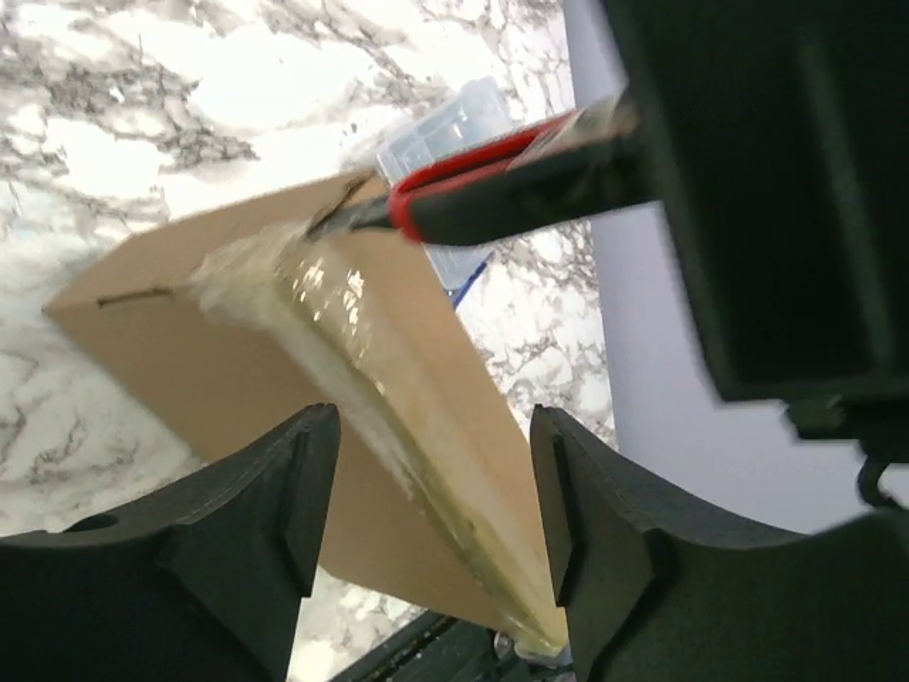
The fingertips would come level with the cardboard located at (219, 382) after a forward move of 0.062 m.
To be in line with the cardboard, the fingertips should slide 0.097 m left.
